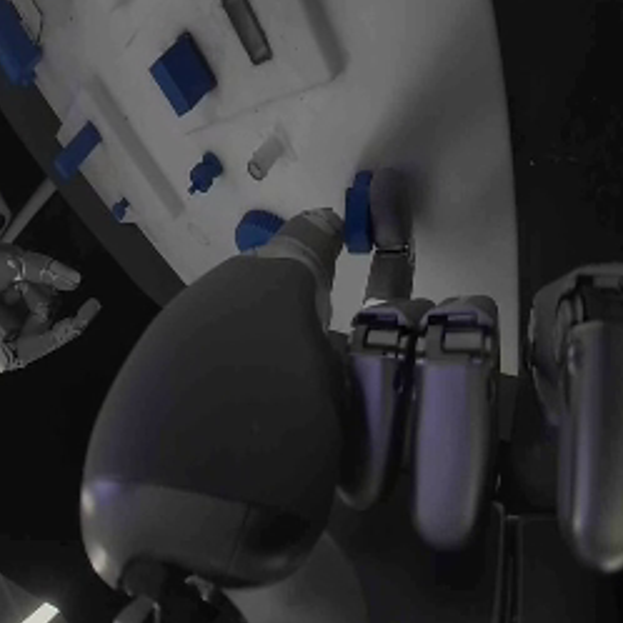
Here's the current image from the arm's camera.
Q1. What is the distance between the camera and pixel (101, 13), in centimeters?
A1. 14 centimeters

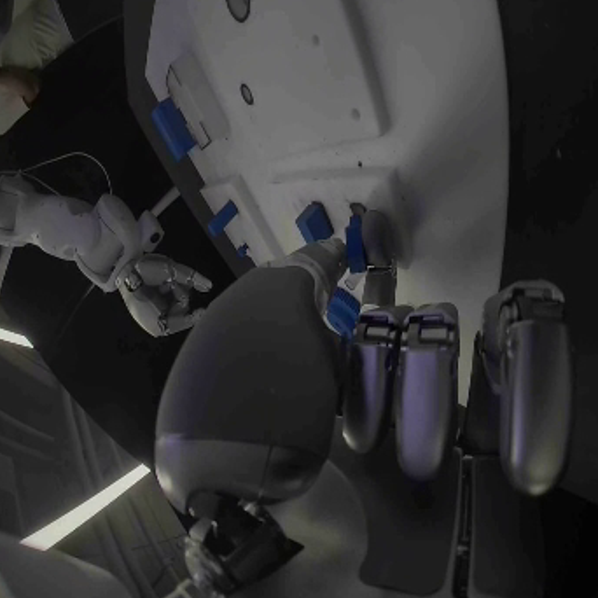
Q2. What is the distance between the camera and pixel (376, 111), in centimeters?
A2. 8 centimeters

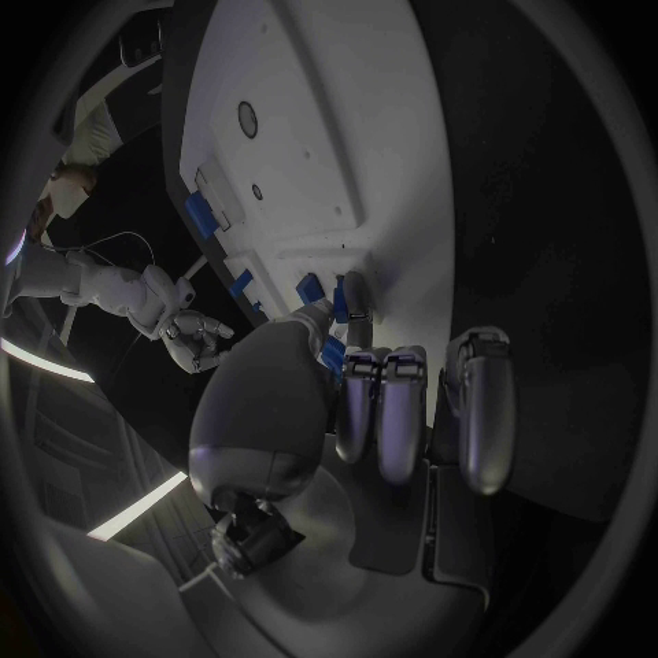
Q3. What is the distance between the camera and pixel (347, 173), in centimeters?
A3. 8 centimeters

